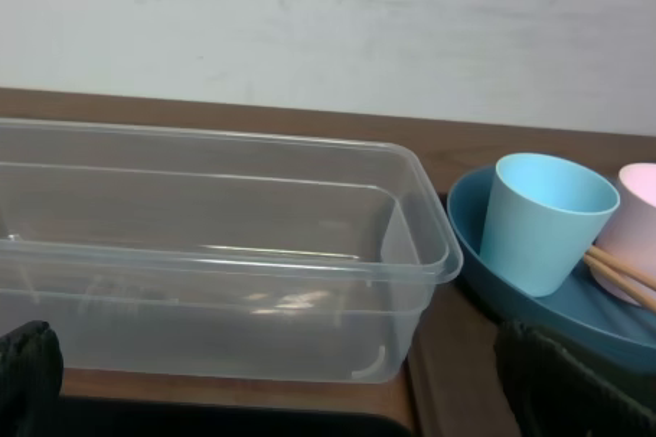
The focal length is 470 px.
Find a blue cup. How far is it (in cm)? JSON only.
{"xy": [550, 243], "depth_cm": 29.5}
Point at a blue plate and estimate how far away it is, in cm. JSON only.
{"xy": [620, 316], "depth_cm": 32.4}
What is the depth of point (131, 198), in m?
0.349
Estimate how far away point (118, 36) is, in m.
0.584
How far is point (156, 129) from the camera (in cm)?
32.5
